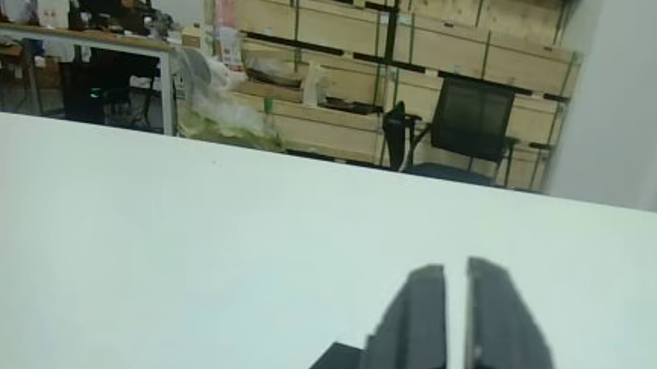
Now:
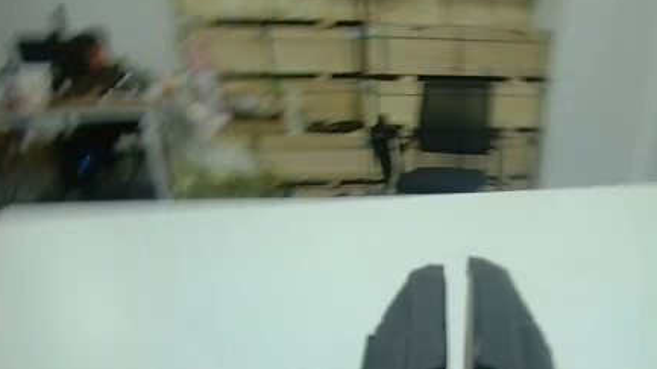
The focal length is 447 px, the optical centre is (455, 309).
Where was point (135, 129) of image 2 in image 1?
[148, 73]
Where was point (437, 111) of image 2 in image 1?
[455, 110]
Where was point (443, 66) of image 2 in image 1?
[467, 67]
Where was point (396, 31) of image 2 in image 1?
[426, 23]
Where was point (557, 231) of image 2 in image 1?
[548, 233]
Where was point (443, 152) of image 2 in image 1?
[454, 152]
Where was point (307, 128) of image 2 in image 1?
[322, 102]
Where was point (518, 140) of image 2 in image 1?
[529, 154]
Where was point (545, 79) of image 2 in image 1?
[564, 99]
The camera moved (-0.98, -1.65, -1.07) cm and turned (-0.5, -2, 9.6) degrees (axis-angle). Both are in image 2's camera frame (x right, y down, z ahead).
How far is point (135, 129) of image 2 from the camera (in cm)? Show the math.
In image 1: (148, 73)
Lens distortion: small
Without the rotation = (148, 73) rotated by (0.5, 2, -9.6) degrees = (135, 126)
Shift in y = 126 - 129 = -3 px, too small to triangulate
Depth by eye ~ 249.9 cm
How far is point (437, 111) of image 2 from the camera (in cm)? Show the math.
In image 1: (455, 110)
Lens distortion: small
Without the rotation = (455, 110) rotated by (0.5, 2, -9.6) degrees = (437, 107)
Shift in y = 107 - 111 = -4 px, too small to triangulate
Depth by eye ~ 218.9 cm
